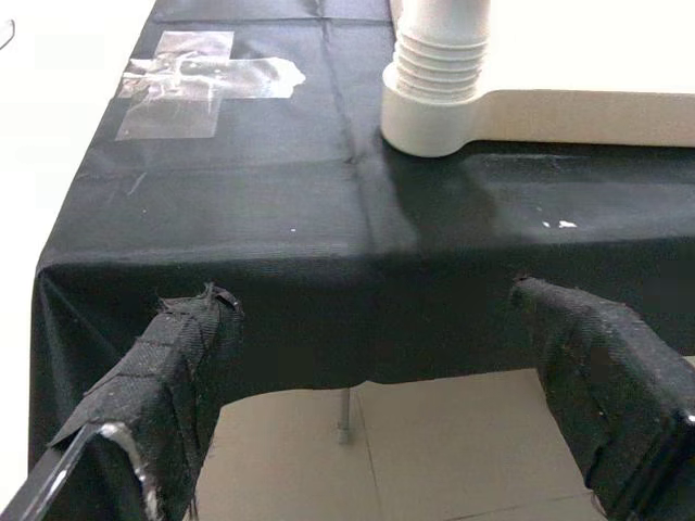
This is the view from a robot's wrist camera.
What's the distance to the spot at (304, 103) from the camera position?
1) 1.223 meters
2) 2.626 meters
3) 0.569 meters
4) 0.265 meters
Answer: 4)
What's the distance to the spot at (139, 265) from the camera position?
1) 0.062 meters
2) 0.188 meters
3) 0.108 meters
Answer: 2)
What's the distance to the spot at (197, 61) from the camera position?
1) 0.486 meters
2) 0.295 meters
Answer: 2)
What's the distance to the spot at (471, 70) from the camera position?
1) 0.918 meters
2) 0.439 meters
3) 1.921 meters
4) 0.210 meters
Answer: 4)
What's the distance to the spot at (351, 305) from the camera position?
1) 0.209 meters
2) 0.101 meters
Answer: 1)
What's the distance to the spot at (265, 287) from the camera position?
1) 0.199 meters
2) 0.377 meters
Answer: 1)
